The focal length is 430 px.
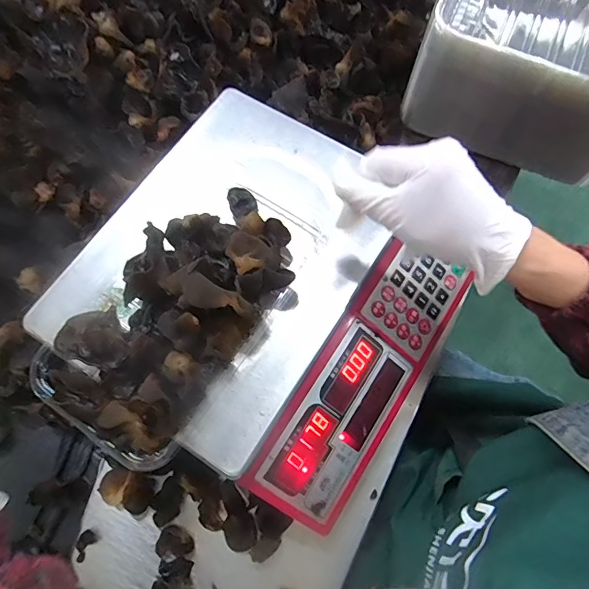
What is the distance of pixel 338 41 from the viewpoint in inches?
19.30

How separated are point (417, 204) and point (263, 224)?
0.483ft

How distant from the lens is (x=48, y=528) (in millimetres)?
400

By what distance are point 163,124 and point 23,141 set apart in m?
0.14

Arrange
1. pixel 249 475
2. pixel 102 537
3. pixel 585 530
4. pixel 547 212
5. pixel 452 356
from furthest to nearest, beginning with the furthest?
pixel 547 212 > pixel 452 356 > pixel 102 537 > pixel 249 475 > pixel 585 530

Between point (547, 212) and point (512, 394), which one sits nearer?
point (512, 394)

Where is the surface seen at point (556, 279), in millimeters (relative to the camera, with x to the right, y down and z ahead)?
(162, -9, 268)

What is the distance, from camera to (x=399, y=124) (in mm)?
527

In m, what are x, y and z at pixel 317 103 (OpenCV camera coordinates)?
(0.025, -0.205, 0.463)

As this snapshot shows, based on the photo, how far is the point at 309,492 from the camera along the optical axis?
35.8 centimetres

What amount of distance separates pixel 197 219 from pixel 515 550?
306 millimetres

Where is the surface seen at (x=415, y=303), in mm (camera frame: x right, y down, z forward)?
(115, 8, 410)

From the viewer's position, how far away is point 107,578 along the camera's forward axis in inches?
15.17

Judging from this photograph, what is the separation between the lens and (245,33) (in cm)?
47.0

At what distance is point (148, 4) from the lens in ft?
1.55

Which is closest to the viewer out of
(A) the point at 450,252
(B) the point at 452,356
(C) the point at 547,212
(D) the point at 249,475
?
(A) the point at 450,252

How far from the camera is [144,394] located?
0.958ft

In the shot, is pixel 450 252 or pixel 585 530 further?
pixel 450 252

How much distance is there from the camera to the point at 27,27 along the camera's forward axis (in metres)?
0.41

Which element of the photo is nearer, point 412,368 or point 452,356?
point 412,368

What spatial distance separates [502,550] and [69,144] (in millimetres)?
487

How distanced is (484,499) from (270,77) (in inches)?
17.35

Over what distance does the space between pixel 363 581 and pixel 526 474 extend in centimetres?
20.2
